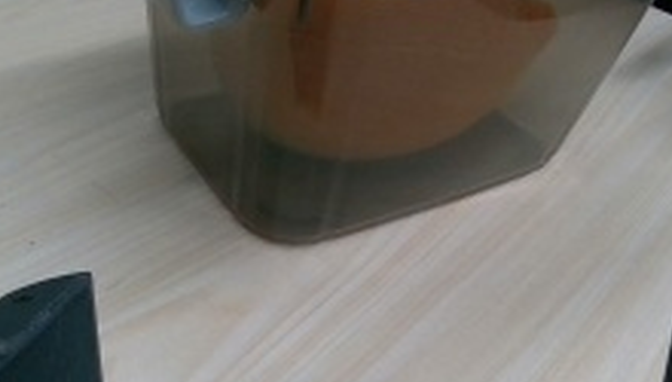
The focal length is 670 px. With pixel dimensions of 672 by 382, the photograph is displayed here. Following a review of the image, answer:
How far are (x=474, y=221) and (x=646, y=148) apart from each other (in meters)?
0.156

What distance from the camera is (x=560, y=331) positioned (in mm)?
274

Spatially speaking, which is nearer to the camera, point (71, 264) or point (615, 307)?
point (71, 264)

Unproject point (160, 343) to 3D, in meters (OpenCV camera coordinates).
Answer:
(-0.063, 0.055, 0.232)

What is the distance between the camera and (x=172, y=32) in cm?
28.7

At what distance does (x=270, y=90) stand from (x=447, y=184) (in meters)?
0.114

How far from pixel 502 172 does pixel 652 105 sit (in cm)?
18.1

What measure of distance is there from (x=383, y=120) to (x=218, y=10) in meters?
0.078

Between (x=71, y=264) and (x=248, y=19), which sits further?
(x=71, y=264)

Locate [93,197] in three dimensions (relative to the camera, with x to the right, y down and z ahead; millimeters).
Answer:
(-105, 3, 287)

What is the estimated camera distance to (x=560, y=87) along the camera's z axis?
31.6 cm

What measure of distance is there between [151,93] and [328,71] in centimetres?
16.2

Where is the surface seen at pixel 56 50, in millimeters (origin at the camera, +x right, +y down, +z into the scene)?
(-156, -78, 376)

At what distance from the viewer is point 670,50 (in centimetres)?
54.2

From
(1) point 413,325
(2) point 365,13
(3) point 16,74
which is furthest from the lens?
(3) point 16,74

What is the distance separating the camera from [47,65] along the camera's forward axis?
36.1 cm

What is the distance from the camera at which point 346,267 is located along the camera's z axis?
280 mm

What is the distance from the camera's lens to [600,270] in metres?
0.310

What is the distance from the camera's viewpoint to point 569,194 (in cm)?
35.6

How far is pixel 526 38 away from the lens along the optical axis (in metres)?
0.276

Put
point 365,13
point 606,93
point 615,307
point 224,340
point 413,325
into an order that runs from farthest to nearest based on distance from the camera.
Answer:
point 606,93
point 615,307
point 413,325
point 224,340
point 365,13

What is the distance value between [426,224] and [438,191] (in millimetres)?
17

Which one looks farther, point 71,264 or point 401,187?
point 401,187
